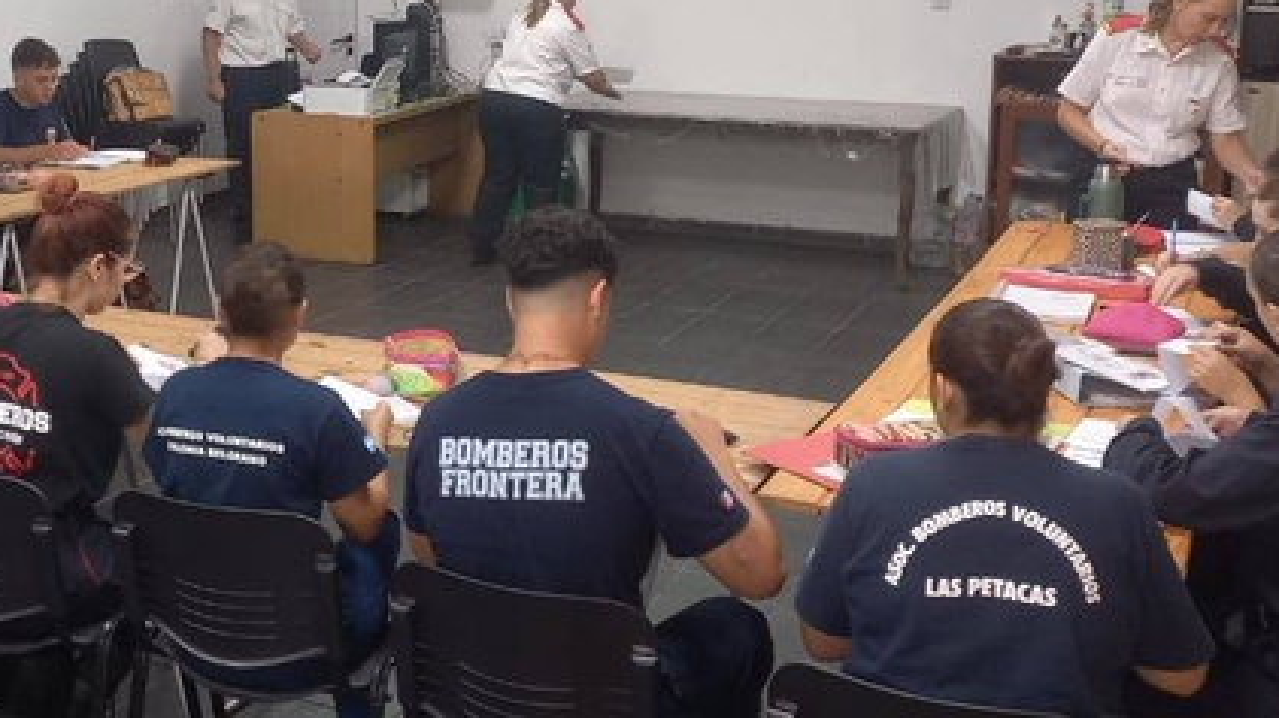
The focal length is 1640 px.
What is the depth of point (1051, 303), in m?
3.72
